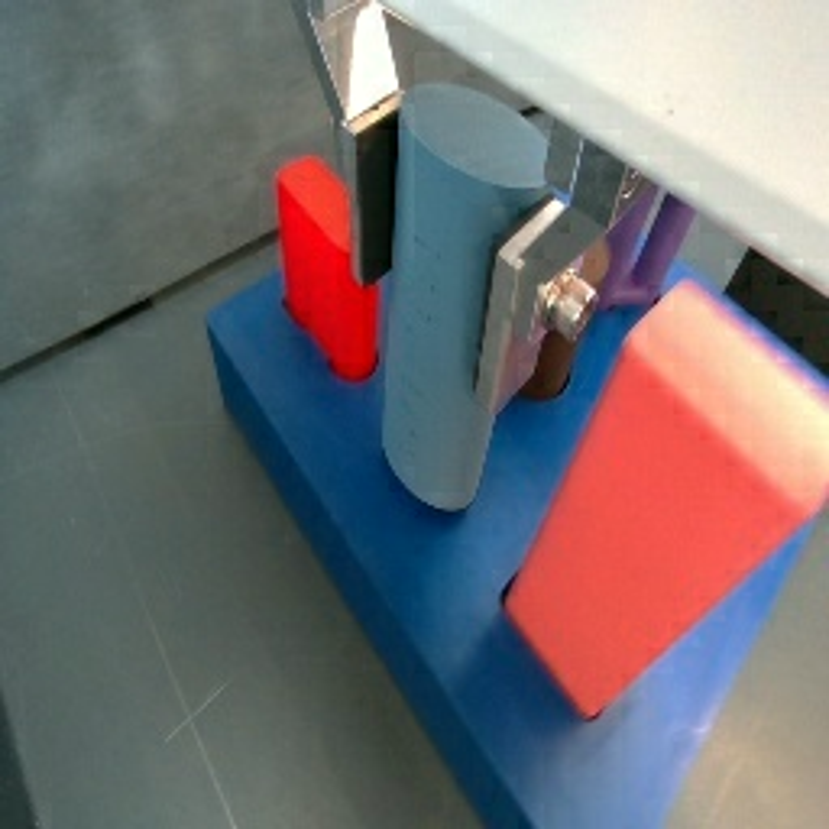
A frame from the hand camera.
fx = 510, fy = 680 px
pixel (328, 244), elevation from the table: 10cm
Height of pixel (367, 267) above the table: 12cm
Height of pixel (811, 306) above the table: 4cm
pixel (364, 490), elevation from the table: 5cm
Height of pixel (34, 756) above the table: 0cm
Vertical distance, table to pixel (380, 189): 14cm
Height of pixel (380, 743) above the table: 0cm
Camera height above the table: 22cm
